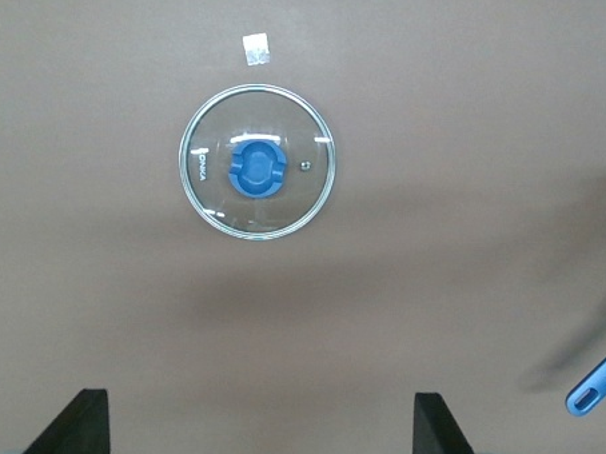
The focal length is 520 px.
Can you estimate how wide the blue knob at <258, 166> actually is?
Answer: 0.053 m
Looking at this photo, what's the depth of the small white tag at <255, 43>?
Answer: 0.549 m
What's the depth of the blue knob at <258, 166> in this frame?
Answer: 0.529 m
